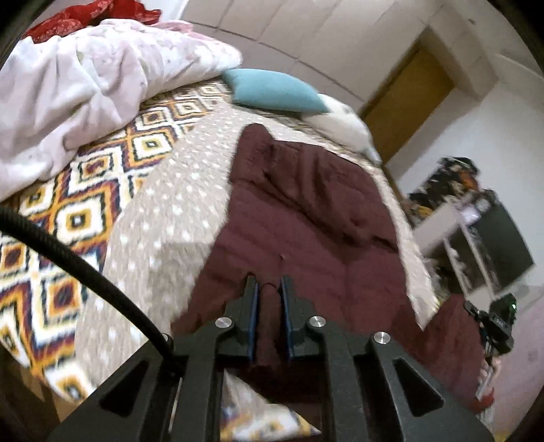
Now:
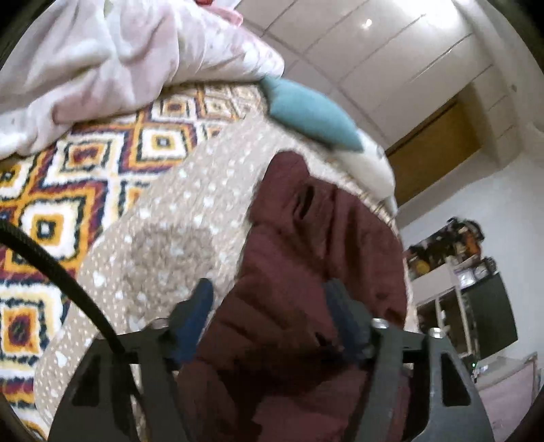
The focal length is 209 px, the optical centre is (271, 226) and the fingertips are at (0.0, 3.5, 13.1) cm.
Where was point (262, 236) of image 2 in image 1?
[241, 189]
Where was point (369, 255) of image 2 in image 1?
[336, 189]
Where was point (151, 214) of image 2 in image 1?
[155, 191]
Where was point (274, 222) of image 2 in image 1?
[248, 178]
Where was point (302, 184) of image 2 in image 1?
[266, 146]
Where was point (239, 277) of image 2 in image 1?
[227, 219]
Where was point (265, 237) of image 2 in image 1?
[242, 189]
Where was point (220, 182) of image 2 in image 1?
[202, 161]
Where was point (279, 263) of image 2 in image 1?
[257, 205]
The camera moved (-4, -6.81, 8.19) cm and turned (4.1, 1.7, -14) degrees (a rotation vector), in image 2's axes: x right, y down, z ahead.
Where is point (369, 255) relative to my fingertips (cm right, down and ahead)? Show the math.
Same point in image 1: (336, 189)
Lens distortion: too large to triangulate
Depth ≈ 33.5 cm
Right of the camera ≈ 17.3 cm
Down from the camera ≈ 5.0 cm
Offset = (right, down, depth) - fingertips = (17.3, 5.0, 33.5) - (0.0, 3.5, 13.1) = (17.3, 1.5, 20.4) cm
Between the fingers? no
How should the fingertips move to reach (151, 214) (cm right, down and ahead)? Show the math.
Same point in image 1: (155, 191)
Lens distortion: too large to triangulate
Depth ≈ 22.4 cm
Right of the camera ≈ -14.4 cm
Down from the camera ≈ -1.5 cm
Offset = (right, down, depth) - fingertips = (-14.4, -1.5, 22.4) - (0.0, 3.5, 13.1) = (-14.4, -5.0, 9.3) cm
Between the fingers? no
